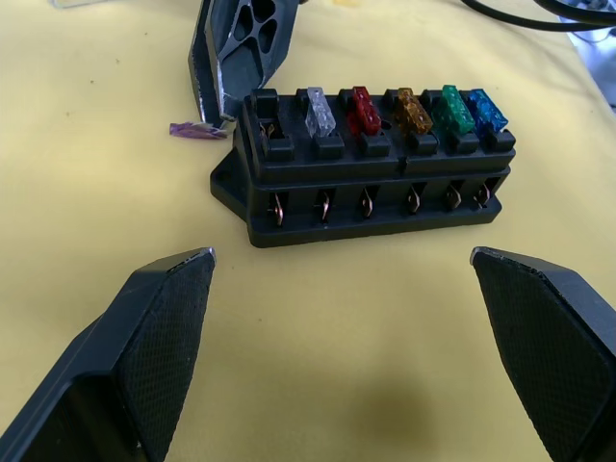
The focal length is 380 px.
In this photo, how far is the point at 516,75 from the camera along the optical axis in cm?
22.0

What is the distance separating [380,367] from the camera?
106 mm

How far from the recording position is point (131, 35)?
181 mm

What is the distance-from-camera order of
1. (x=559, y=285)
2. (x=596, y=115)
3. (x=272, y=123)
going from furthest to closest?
(x=596, y=115) > (x=272, y=123) > (x=559, y=285)

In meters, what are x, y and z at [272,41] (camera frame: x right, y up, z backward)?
(-0.012, 0.067, -0.136)

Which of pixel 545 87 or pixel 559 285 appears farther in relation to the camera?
pixel 545 87

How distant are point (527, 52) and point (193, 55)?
8.35 inches

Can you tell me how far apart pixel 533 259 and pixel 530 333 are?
1.6 cm

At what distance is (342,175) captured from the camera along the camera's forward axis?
4.64 inches

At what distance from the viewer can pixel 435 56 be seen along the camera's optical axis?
0.700ft

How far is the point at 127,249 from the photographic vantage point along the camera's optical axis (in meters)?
0.116

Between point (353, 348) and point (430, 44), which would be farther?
point (430, 44)

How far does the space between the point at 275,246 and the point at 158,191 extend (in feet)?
0.151

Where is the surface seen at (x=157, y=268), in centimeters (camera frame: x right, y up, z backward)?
(-3.0, -0.8, -7.7)

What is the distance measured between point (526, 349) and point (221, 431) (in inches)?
2.78

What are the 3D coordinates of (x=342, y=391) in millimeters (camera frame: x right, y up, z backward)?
(9, -43, -100)

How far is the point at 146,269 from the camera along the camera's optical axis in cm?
7.5

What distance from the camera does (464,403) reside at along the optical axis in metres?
0.101

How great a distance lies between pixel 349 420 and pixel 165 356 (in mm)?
52

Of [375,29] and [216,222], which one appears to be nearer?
[216,222]

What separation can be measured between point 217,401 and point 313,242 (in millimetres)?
58

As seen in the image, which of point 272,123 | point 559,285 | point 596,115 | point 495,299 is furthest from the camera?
point 596,115

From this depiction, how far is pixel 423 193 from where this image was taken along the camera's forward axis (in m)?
0.132
